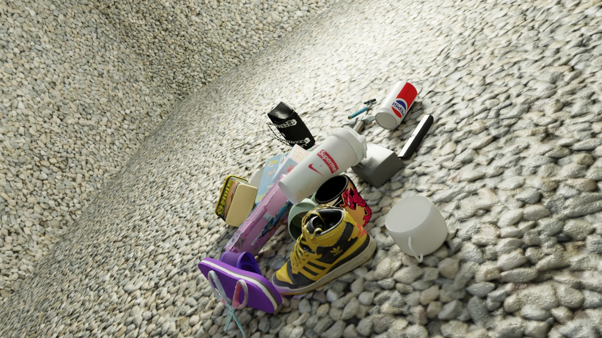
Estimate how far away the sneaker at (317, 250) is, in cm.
85.0
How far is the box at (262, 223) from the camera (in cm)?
103.4
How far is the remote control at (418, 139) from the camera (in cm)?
102.4
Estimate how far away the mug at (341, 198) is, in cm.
93.1
